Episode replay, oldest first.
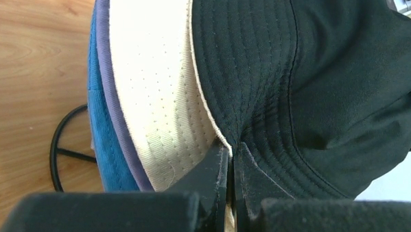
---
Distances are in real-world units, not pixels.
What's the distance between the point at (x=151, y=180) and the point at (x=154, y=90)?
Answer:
around 3.7 centimetres
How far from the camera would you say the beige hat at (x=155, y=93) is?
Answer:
around 12.4 centimetres
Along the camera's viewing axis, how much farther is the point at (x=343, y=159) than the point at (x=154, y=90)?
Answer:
around 3.1 centimetres
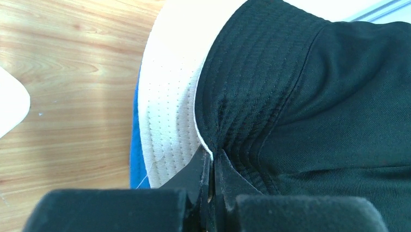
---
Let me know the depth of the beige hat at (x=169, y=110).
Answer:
around 13.6 centimetres
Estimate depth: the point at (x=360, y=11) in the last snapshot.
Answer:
around 58.0 centimetres
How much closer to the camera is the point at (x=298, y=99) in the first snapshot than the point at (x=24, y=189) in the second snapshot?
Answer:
5.3 centimetres
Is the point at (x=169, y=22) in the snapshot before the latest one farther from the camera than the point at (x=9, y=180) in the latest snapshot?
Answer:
no
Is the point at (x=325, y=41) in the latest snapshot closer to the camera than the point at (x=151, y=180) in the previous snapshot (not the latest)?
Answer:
no
